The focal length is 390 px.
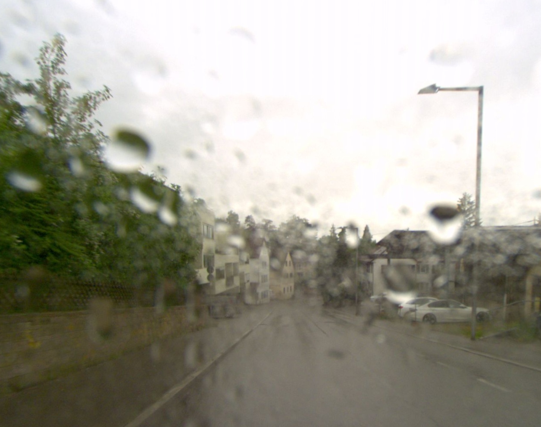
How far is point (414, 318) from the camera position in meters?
20.6

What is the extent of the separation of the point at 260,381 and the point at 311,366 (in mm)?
1788

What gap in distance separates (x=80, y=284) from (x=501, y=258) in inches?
808

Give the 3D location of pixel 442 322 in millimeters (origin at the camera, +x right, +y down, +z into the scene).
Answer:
(9505, 5843, 20153)

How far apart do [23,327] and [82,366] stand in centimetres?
184

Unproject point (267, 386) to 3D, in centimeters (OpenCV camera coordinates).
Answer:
(-6, 330, 707)

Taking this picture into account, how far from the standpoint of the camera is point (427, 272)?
5485 centimetres

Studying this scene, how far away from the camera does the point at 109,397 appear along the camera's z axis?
6.17 meters

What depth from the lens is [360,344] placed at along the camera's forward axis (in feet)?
42.2

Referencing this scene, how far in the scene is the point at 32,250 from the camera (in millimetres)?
8192

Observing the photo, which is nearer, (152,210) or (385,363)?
(385,363)

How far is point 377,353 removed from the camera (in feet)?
35.0

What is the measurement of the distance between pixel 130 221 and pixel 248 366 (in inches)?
224

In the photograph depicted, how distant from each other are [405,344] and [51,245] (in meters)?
10.9

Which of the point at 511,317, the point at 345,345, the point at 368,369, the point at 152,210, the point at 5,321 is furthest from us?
the point at 511,317

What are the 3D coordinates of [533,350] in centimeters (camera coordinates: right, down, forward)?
(731, 371, 979)

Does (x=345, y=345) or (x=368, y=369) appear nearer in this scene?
(x=368, y=369)

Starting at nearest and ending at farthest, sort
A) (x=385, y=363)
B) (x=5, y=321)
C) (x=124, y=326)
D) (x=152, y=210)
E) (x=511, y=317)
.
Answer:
(x=5, y=321), (x=385, y=363), (x=124, y=326), (x=152, y=210), (x=511, y=317)

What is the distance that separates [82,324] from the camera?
27.0 ft

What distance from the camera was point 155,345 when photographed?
12040mm

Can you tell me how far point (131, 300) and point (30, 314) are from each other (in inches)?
123

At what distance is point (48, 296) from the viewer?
8.35 meters
